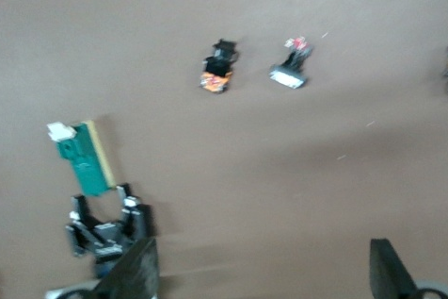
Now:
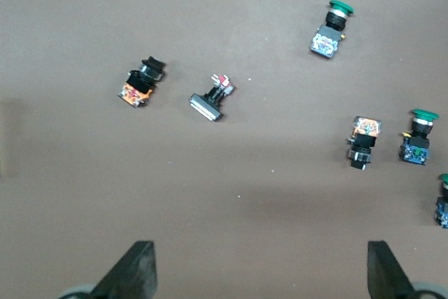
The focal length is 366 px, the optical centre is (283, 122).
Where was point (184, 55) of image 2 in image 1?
[252, 28]
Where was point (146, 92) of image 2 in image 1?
[225, 76]
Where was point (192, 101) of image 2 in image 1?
[272, 73]
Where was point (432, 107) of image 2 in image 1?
out of view
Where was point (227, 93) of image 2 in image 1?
[305, 56]
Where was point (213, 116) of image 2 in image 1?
[297, 83]
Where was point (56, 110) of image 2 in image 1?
[146, 115]
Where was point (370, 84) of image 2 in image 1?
out of view
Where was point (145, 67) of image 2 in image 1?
[219, 51]
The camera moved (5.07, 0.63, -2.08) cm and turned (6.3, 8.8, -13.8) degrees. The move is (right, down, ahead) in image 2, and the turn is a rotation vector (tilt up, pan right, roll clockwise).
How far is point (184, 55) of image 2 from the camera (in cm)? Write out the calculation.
Match in image 1: (252, 28)
Lens distortion: small
Corrected for the turn = (252, 28) rotated by (-6.3, -8.8, 13.8) degrees = (215, 57)
Shift in x = 215 - 184 = 31 px
Pixels from centre = 215 - 283 = -68 px
Depth = (focal length * move right - pixels from centre * move ahead) / shift = (366 * 5.07 - (-68) * (-2.08)) / 31 = (1855.62 - 141.44) / 31 = 1714.18 / 31 = 55.3 cm
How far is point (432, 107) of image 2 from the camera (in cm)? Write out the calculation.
Match in image 1: out of view, so can't triangulate
Estimated depth ~ 54.6 cm
